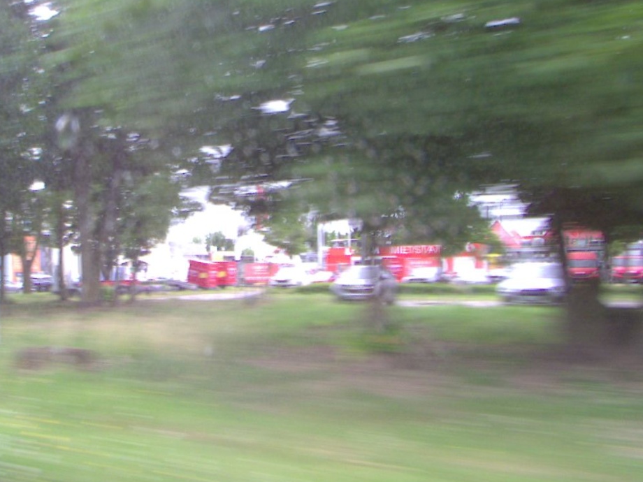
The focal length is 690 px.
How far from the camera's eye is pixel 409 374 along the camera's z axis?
898 centimetres

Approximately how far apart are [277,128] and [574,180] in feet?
8.77

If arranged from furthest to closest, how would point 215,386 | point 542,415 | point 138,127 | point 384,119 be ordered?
1. point 215,386
2. point 542,415
3. point 138,127
4. point 384,119

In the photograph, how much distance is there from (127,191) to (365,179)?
2323 centimetres

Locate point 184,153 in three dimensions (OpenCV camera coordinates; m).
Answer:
(-1.59, -0.99, 7.91)

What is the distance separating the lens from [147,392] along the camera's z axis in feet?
24.9

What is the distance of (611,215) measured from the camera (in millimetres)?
9478

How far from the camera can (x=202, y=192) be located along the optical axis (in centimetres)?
772

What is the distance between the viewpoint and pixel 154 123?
22.2 ft

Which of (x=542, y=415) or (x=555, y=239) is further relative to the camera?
(x=555, y=239)

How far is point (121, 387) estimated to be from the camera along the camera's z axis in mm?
7011

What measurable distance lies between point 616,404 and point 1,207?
27.8 meters

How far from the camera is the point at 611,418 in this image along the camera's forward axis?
282 inches

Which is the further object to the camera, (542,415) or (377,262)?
(377,262)

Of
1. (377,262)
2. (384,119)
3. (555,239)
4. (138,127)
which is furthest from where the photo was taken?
(555,239)

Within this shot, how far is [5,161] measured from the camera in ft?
83.2

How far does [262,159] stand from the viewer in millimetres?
8186

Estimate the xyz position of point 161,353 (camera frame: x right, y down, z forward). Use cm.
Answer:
(-241, 163, 1014)

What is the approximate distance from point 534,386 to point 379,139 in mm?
4379

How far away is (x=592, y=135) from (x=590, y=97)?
97 centimetres

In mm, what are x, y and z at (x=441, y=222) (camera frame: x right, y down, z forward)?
(1182, -170, 7424)

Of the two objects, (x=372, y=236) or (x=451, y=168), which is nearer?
(x=451, y=168)

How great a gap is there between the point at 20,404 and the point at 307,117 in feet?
12.3
